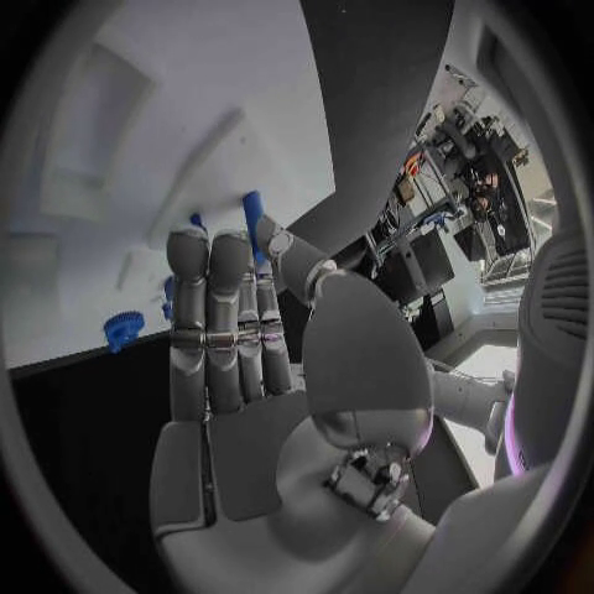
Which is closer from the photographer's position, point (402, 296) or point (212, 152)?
point (212, 152)

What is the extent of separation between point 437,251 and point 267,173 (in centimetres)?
123.7

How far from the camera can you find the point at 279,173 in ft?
0.44

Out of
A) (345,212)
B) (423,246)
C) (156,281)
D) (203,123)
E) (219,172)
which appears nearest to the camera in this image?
(203,123)

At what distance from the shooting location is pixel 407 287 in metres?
1.00

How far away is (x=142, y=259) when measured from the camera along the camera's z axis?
0.12 m

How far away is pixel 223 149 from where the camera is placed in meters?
0.09

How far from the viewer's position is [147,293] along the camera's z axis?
0.16 meters

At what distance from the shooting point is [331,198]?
0.23 metres

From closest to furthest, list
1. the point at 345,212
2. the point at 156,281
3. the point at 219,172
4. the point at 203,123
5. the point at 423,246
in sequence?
1. the point at 203,123
2. the point at 219,172
3. the point at 156,281
4. the point at 345,212
5. the point at 423,246

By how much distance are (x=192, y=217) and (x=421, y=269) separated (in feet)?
4.19

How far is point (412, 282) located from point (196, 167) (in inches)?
48.72

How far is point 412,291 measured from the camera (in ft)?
3.19

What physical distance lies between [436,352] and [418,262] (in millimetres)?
2435

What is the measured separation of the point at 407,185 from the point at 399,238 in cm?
31.1

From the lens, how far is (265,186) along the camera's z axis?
13.8cm

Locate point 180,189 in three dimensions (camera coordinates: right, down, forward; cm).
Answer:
(-7.6, -5.9, 9.0)

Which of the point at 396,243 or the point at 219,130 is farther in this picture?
the point at 396,243

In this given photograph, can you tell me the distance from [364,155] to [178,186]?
20.3 cm

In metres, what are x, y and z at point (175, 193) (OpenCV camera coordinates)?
(-0.080, -0.057, 0.090)

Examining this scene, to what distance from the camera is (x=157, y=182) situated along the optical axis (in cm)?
7.5

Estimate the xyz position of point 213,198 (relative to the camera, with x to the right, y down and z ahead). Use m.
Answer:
(-0.062, -0.063, 0.116)
